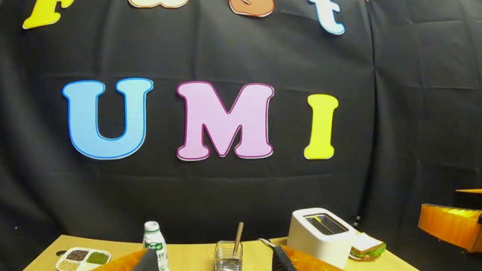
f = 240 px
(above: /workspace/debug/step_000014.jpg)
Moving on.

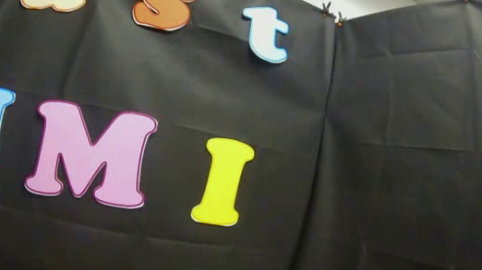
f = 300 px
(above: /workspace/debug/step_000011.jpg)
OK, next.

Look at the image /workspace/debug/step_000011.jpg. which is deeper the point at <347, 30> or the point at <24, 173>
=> The point at <347, 30>
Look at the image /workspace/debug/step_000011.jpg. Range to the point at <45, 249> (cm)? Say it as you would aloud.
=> Seventy-one centimetres
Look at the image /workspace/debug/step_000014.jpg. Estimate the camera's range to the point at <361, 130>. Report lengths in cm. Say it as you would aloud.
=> One hundred one centimetres
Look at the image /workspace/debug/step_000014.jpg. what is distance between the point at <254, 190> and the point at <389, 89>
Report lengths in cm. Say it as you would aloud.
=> Eighty-five centimetres
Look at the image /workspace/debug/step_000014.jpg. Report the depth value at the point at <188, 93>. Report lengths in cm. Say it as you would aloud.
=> Eighty-one centimetres
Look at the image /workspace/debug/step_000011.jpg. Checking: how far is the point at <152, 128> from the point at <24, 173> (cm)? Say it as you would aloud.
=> Forty-five centimetres
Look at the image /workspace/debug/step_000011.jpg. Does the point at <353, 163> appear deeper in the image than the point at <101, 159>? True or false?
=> True
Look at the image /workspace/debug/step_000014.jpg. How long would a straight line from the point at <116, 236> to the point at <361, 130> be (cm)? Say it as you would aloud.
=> One hundred sixteen centimetres
